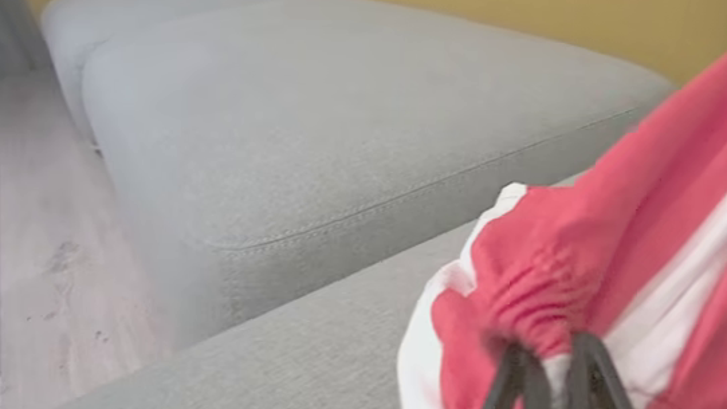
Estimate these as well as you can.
Estimate how far from the lens the spot at (128,349) is.
1.107 meters.
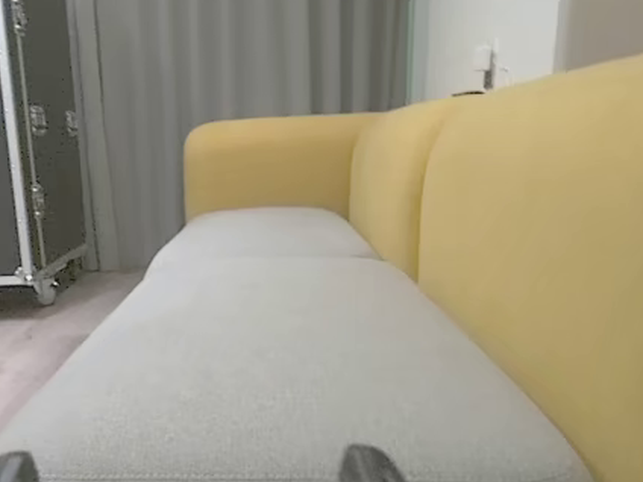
Estimate how far from the lens the spot at (496,460) is.
0.651 meters.
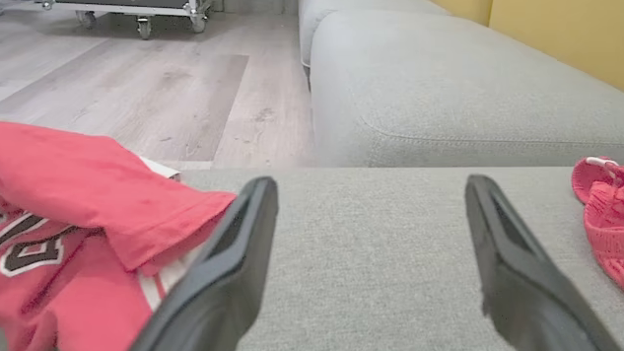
Estimate how far from the lens the spot at (198,113) is.
1.580 meters.
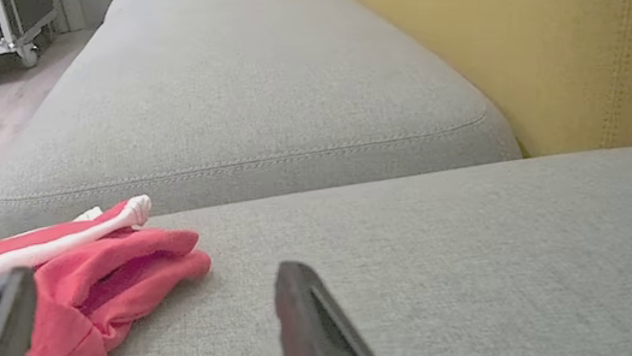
Estimate how far from the lens the spot at (37,203) is.
0.556 meters.
